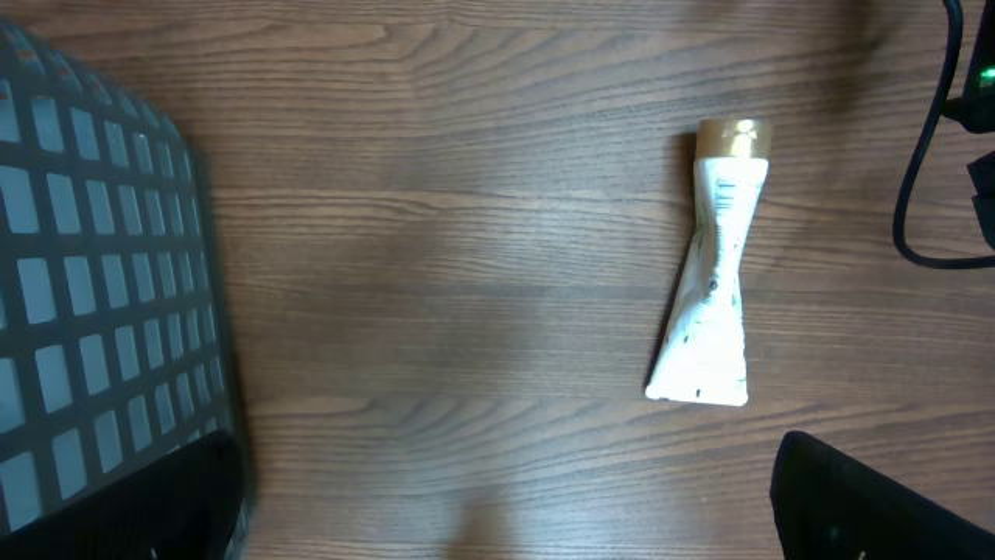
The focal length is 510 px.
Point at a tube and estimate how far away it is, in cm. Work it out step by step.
Pixel: (700, 371)
Opposite edges: (695, 402), (721, 120)
Apparent size = sqrt((721 - 695)^2 + (402 - 120)^2) = 283 px
Real size: about 20.5 cm
Distance from the camera = focal length * real size / apparent size = 510 * 20.5 / 283 = 36.9 cm
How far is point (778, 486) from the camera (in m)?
0.092
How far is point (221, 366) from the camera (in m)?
0.363
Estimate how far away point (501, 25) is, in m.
0.378
